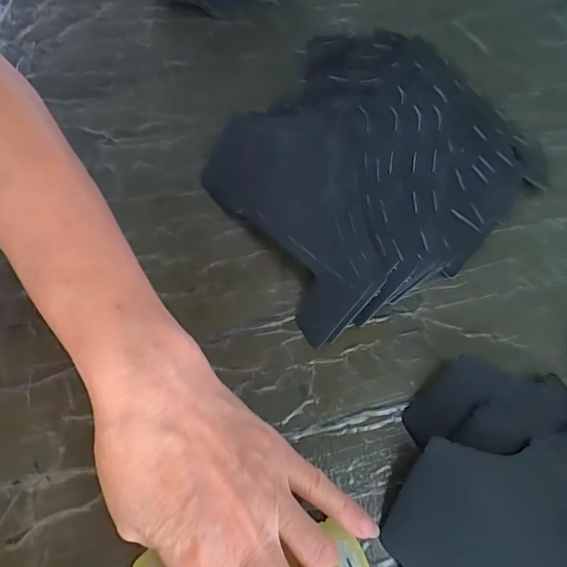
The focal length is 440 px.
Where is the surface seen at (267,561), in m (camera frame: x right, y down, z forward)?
(-0.007, 0.116, 0.183)

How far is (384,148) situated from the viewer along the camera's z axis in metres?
0.34

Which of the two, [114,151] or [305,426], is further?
[114,151]

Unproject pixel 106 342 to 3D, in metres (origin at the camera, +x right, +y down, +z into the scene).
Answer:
(-0.075, 0.025, 0.186)

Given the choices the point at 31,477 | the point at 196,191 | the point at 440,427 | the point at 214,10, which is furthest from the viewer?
the point at 214,10

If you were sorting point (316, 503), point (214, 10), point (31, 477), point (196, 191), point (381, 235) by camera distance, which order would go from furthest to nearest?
1. point (214, 10)
2. point (196, 191)
3. point (381, 235)
4. point (31, 477)
5. point (316, 503)

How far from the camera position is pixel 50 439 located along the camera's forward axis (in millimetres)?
252

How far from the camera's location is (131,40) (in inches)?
18.68

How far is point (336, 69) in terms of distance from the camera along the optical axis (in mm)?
403

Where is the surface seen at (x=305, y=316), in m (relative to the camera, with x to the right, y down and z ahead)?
(0.015, 0.023, 0.306)

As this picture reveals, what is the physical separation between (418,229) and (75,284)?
0.24 metres

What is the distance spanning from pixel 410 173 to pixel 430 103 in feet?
0.27

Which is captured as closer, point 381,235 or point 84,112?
point 381,235

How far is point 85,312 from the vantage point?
190mm

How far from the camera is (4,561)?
0.714ft

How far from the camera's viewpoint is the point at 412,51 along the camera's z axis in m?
0.41

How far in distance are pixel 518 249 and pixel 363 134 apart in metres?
0.16

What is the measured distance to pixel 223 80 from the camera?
45.7 cm

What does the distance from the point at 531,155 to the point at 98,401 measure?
1.357 ft

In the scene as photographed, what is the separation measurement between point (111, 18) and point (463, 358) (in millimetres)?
509

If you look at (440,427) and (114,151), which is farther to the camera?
(114,151)

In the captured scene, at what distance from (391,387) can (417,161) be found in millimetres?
179

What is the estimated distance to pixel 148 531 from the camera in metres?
0.18
